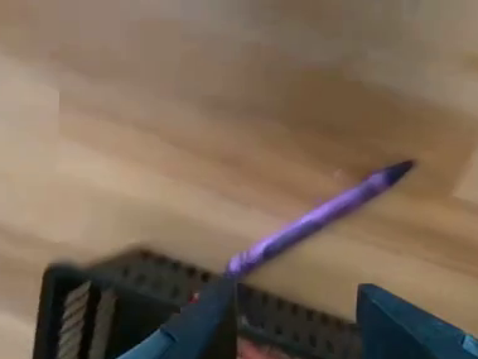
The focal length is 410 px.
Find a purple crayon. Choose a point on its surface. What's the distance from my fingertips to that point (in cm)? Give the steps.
Where the fingertips would meet: pixel (308, 297), depth ≈ 10.9 cm
Purple crayon: pixel (382, 178), depth ≈ 17.0 cm
Forward = object depth − fingertip depth = 17.0 − 10.9 = 6.1 cm
Right of the fingertips ≈ 3.7 cm
Down from the fingertips ≈ -3.9 cm
Total distance = √(forward² + right² + down²) = √(6.1² + 3.7² + (-3.9)²) = 8.1 cm
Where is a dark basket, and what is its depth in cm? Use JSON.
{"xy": [150, 279], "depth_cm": 15.4}
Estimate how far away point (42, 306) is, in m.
0.14
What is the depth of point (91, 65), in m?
0.16
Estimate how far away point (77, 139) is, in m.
0.18
